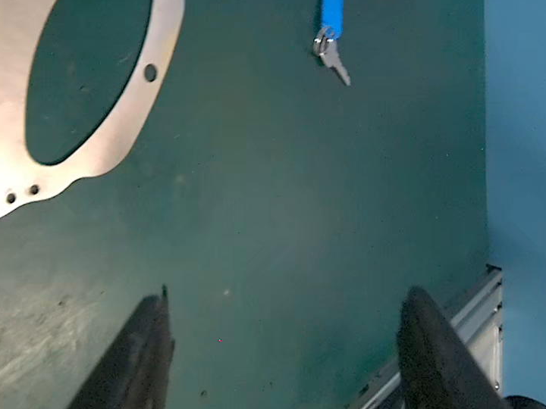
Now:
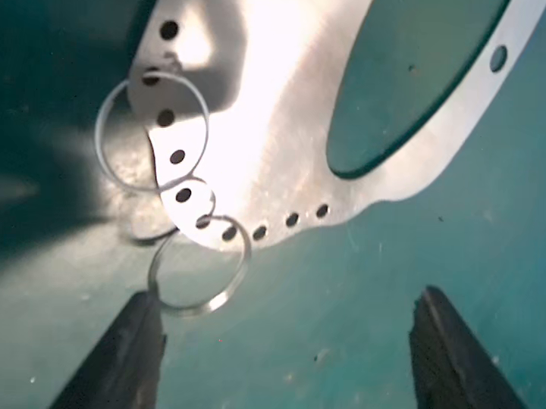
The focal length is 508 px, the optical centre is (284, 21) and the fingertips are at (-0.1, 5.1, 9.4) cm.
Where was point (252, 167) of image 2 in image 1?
out of view
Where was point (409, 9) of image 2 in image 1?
[70, 51]
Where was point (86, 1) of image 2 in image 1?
out of view
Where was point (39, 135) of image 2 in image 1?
out of view
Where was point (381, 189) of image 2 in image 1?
[80, 170]
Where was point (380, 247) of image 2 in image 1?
[94, 209]
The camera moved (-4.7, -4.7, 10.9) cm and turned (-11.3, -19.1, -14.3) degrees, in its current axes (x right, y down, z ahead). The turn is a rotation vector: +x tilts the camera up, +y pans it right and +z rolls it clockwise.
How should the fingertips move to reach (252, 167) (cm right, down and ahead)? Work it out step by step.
In image 1: out of view, so can't triangulate
Depth ≈ 12.5 cm
Right of the camera ≈ -0.8 cm
Down from the camera ≈ 3.3 cm
From the fingertips = (right, down, depth) - fingertips = (-0.8, 3.3, 12.5) - (-0.1, 5.1, 9.4) = (-0.7, -1.8, 3.1) cm
Between the fingers? no
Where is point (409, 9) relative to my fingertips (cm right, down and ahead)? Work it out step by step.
In image 1: (70, 51)
Lens distortion: small
Corrected for the turn = (70, 51) rotated by (11.3, 19.1, 14.3) degrees = (259, -78)
Disparity in x = 259 - 409 = -150 px
Pixels from centre = 259 - 284 = -25 px
Depth = (focal length · move right - pixels from centre · move ahead) / disparity = (508 · (-4.7) - (-25) · 10.9) / (-150) = (-2387.6 - (-272.5)) / (-150) = -2115.1 / (-150) = 14.1 cm
Right of the camera = (x - centre x) · depth / focal length = (409 - 284) · 14.1 / 508 = 3.5 cm
Down from the camera = (y - centre y) · depth / focal length = (9 - 21) · 14.1 / 508 = -0.3 cm
From the fingertips = (right, down, depth) - fingertips = (3.5, -0.3, 14.1) - (-0.1, 5.1, 9.4) = (3.6, -5.4, 4.7) cm
Between the fingers? no
